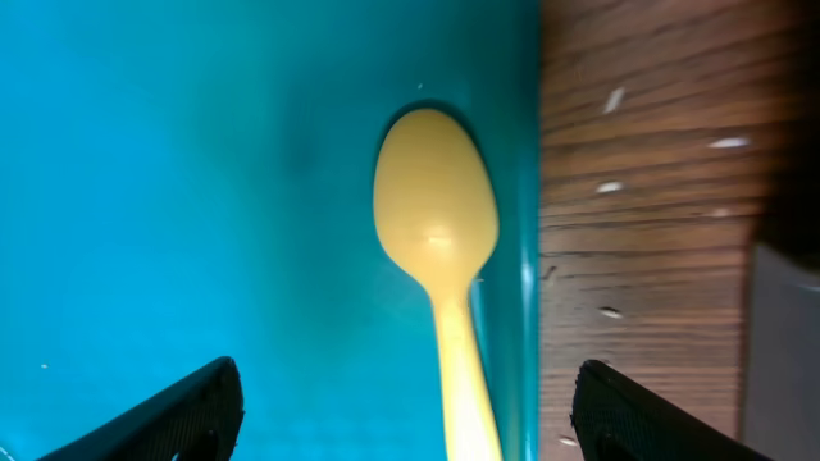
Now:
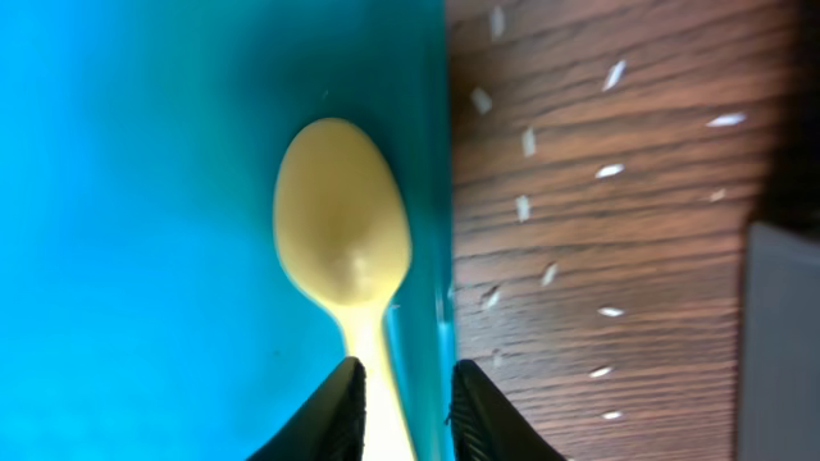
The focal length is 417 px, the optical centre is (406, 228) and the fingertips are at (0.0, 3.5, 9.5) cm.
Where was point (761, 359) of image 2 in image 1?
[764, 369]
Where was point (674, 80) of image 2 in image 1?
[674, 104]
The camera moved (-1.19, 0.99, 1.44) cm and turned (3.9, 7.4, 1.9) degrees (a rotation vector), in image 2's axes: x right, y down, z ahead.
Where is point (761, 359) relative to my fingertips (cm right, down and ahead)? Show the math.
In image 1: (764, 369)
Lens distortion: small
Corrected for the turn = (764, 369) rotated by (-3.9, -7.4, -1.9) degrees = (691, 376)
Shift in x = 691 − 761 = -70 px
Pixels from centre = 691 − 406 = 285 px
Depth = (focal length × move right − pixels from centre × move ahead) ÷ shift = (417 × (-1.19) − 285 × 1.44) ÷ (-70) = (-496.23 − 410.4) ÷ (-70) = -906.63 ÷ (-70) = 13.0 cm
Right of the camera = (x − centre x) × depth ÷ focal length = (761 − 406) × 13.0 ÷ 417 = 11.1 cm
Down from the camera = (y − centre y) × depth ÷ focal length = (359 − 228) × 13.0 ÷ 417 = 4.1 cm
Offset = (right, down, depth) − fingertips = (11.1, 4.1, 13.0) − (0.0, 3.5, 9.5) = (11.1, 0.6, 3.5) cm
Between the fingers? no
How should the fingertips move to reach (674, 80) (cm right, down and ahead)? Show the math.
In image 1: (674, 104)
Lens distortion: small
Corrected for the turn = (674, 104) rotated by (-3.9, -7.4, -1.9) degrees = (596, 134)
Shift in x = 596 − 674 = -78 px
Pixels from centre = 596 − 406 = 190 px
Depth = (focal length × move right − pixels from centre × move ahead) ÷ shift = (417 × (-1.19) − 190 × 1.44) ÷ (-78) = (-496.23 − 273.6) ÷ (-78) = -769.83 ÷ (-78) = 9.9 cm
Right of the camera = (x − centre x) × depth ÷ focal length = (674 − 406) × 9.9 ÷ 417 = 6.4 cm
Down from the camera = (y − centre y) × depth ÷ focal length = (80 − 228) × 9.9 ÷ 417 = -3.5 cm
Offset = (right, down, depth) − fingertips = (6.4, -3.5, 9.9) − (0.0, 3.5, 9.5) = (6.4, -7.0, 0.4) cm
Between the fingers? no
